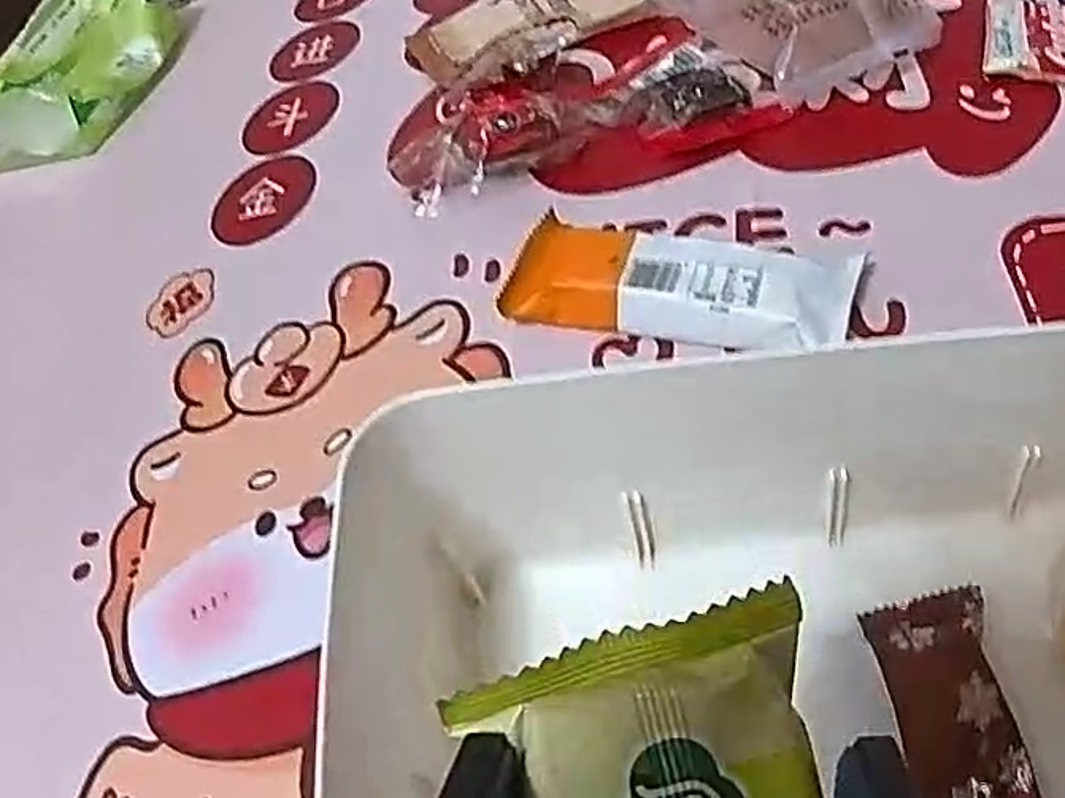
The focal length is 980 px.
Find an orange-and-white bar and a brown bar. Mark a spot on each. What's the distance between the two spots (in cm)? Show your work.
Orange-and-white bar: at (689, 278), depth ≈ 34.0 cm
Brown bar: at (959, 730), depth ≈ 25.6 cm
Gap in the image plane ≈ 16.1 cm
Depth gap = 34.0 - 25.6 = 8.4 cm
Straight-line distance = √(gap in the image plane² + depth gap²) = √(16.1² + 8.4²) = 18.2 cm
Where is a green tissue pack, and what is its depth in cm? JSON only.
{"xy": [78, 64], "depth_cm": 46.6}
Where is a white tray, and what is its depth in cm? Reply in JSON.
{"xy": [419, 492], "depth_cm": 25.7}
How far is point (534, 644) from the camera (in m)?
0.293
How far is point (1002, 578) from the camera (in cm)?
28.9
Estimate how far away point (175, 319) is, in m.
0.386
